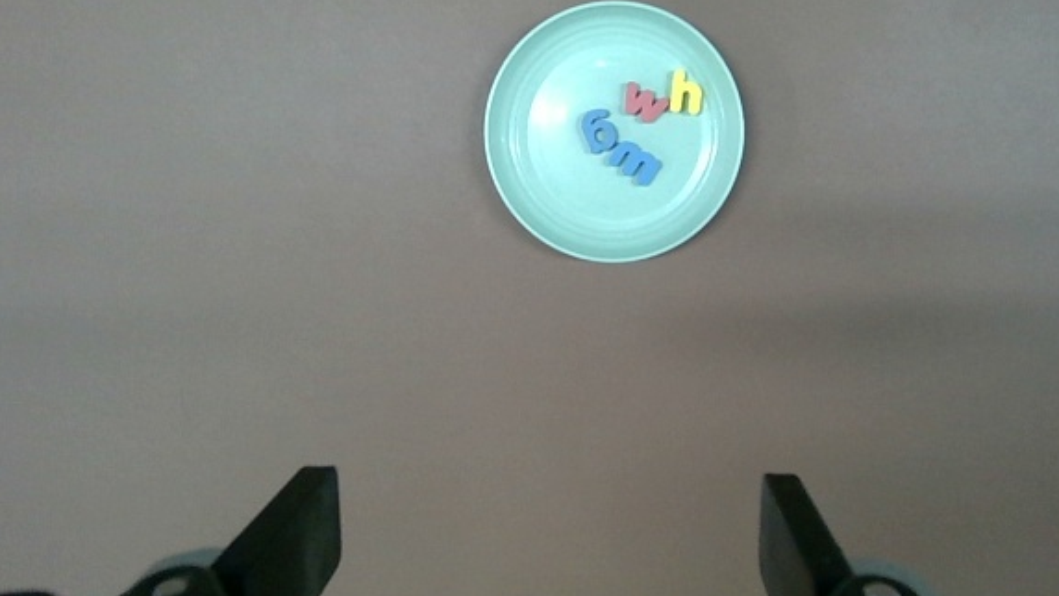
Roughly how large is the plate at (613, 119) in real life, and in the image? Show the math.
True size ≈ 20.0 cm
Edge pixels: (614, 2), (614, 261)
Size in the image = 261 - 2 = 259 px
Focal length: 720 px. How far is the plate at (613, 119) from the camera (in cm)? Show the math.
Distance from the camera = focal length · true size / size in the image = 720 · 20.0 / 259 = 55.6 cm
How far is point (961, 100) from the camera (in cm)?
56.8
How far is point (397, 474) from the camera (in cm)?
62.1
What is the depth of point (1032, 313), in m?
0.590
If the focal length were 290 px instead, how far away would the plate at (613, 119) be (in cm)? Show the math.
Distance from the camera = focal length · true size / size in the image = 290 · 20.0 / 259 = 22.4 cm
